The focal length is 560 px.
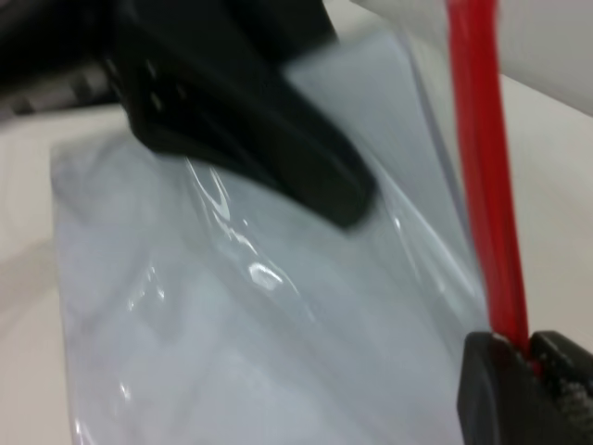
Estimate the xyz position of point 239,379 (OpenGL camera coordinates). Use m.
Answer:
(-0.027, -0.079, -0.291)

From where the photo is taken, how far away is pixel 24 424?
30.9 cm

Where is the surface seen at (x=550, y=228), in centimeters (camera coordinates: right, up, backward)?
(13.3, -0.1, -29.2)

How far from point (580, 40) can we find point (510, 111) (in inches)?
2.83

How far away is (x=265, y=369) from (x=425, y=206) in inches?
5.16

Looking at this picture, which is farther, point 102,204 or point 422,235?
point 102,204

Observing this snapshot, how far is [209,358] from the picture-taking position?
302mm

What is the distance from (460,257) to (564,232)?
52mm

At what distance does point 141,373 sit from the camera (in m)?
0.31

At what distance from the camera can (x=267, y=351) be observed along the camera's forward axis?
0.30 meters

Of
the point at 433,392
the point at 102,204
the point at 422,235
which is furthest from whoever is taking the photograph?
the point at 102,204

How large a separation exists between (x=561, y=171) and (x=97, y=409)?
0.28 meters

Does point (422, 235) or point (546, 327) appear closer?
point (546, 327)

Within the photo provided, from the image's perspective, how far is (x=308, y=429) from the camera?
270 mm

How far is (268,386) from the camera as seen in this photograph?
0.29 metres

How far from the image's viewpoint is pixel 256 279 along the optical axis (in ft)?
1.07

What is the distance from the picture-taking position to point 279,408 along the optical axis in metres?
0.28
